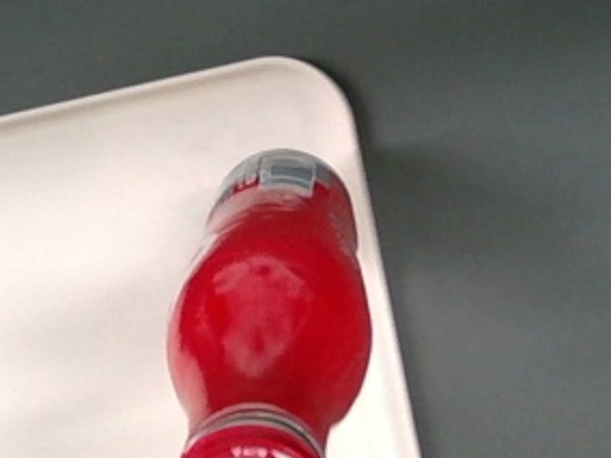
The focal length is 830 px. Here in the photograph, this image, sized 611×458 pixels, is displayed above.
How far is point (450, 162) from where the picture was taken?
37.0 centimetres

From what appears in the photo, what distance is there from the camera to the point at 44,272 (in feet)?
1.289

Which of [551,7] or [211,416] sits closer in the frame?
[211,416]

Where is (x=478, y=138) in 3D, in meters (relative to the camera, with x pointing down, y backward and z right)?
(-0.040, -0.367, 0.076)

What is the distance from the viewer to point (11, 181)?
38.8 cm

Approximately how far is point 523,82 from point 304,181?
14.1 centimetres

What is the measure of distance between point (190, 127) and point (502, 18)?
0.478ft

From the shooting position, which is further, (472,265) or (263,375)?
(472,265)

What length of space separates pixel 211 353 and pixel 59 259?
9.27 inches

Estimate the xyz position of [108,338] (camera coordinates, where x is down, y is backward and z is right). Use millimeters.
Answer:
(52, -395, -94)

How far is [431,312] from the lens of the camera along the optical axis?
1.247ft

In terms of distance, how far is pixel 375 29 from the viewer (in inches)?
14.36

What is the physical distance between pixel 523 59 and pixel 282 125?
109 millimetres

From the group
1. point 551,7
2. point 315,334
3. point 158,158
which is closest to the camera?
point 315,334

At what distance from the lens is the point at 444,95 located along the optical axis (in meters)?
0.366

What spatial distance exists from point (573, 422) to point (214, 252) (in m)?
0.244

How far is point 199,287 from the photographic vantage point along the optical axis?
0.194m

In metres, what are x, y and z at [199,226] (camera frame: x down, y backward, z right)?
(-0.001, -0.384, -0.049)

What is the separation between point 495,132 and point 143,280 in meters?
0.175

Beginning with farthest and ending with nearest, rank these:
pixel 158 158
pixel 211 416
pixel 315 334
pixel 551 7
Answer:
pixel 158 158, pixel 551 7, pixel 315 334, pixel 211 416

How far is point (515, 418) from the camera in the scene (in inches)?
15.09

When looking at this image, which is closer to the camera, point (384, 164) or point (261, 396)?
point (261, 396)

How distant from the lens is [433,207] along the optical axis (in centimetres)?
37.3
